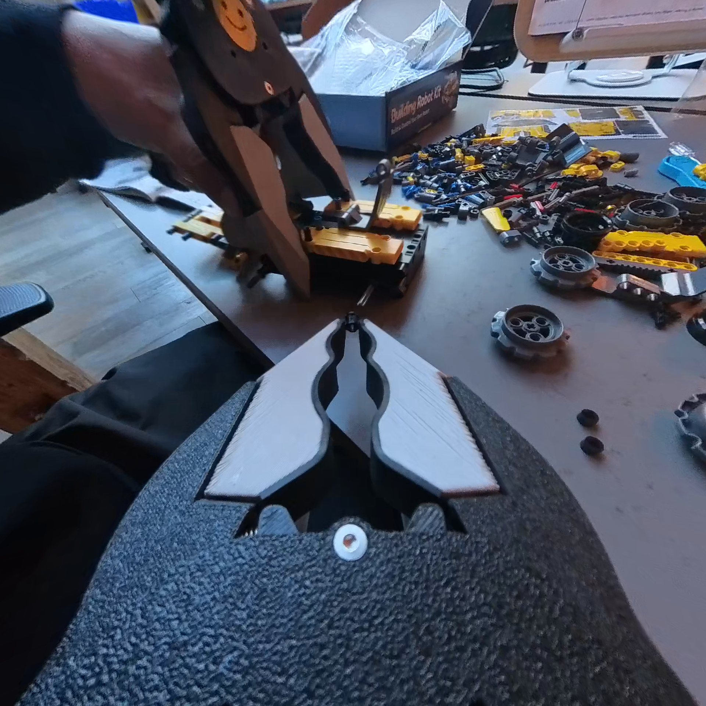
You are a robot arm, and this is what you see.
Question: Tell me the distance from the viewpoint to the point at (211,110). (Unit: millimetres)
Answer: About 146 millimetres.

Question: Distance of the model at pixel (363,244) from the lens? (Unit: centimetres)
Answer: About 19.1 centimetres.

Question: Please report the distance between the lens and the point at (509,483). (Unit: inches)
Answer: About 2.6 inches.

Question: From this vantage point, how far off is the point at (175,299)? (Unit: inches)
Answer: About 54.2 inches.

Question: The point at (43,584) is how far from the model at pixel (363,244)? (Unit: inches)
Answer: About 8.9 inches.

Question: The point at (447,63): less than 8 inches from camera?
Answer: No.

